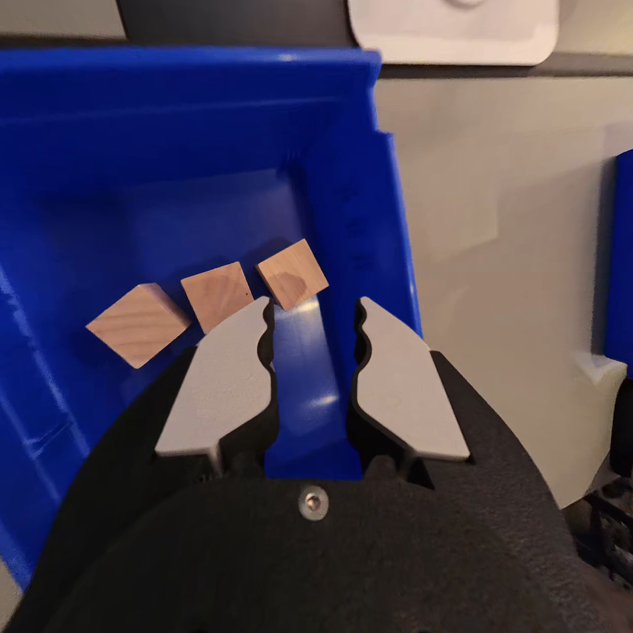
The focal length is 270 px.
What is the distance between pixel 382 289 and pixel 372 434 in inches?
4.55

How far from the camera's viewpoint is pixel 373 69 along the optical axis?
0.125 m

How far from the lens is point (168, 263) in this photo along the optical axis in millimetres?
199

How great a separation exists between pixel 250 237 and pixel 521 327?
1.074ft

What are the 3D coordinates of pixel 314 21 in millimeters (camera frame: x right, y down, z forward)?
(-1, -228, 205)

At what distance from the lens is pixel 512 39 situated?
0.253 meters

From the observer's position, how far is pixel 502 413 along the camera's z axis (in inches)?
13.16

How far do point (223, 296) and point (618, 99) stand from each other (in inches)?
19.56

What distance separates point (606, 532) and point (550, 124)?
244.9cm

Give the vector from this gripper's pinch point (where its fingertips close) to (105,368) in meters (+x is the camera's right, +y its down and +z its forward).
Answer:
(-0.152, 0.046, 0.048)

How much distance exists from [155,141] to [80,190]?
0.073 m

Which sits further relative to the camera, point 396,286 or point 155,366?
point 155,366

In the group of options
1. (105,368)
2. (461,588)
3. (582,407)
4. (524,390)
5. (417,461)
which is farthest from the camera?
(582,407)

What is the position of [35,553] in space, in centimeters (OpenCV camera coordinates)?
(-12.7, 10.6, 11.9)

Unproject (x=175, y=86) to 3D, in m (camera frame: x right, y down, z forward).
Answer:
(-0.059, -0.097, 0.112)

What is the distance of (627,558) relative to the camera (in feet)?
5.115

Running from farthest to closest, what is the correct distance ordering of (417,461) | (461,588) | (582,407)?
(582,407), (417,461), (461,588)

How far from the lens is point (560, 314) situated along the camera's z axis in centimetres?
33.8

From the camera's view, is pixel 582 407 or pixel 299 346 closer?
pixel 299 346

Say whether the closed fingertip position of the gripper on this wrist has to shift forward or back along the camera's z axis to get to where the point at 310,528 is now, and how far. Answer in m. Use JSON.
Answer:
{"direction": "back", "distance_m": 0.098}

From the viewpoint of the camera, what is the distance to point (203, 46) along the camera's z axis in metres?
0.187

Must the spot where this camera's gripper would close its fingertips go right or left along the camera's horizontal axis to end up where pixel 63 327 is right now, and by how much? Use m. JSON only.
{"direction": "left", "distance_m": 0.156}

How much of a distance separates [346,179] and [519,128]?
9.58 inches

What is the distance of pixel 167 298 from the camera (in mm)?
190

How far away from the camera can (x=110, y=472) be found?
0.057 metres

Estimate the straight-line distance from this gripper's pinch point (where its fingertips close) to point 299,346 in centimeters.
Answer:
10.4

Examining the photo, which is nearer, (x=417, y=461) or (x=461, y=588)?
(x=461, y=588)
